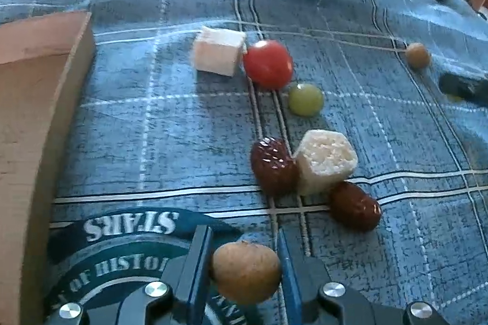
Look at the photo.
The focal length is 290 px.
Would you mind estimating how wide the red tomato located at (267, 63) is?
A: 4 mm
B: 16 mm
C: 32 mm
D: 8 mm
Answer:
C
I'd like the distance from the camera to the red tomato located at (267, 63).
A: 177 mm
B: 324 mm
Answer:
A
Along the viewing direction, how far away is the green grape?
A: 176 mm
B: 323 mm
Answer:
A
